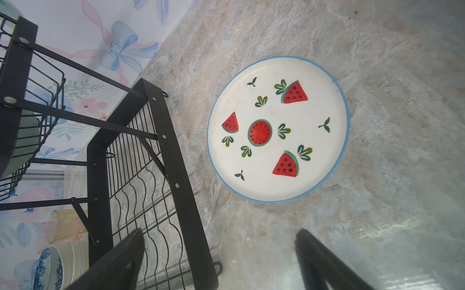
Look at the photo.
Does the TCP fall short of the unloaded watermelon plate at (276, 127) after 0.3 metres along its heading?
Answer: no
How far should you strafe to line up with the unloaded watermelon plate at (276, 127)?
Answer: right 0.087 metres
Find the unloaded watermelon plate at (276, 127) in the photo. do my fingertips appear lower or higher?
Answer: lower
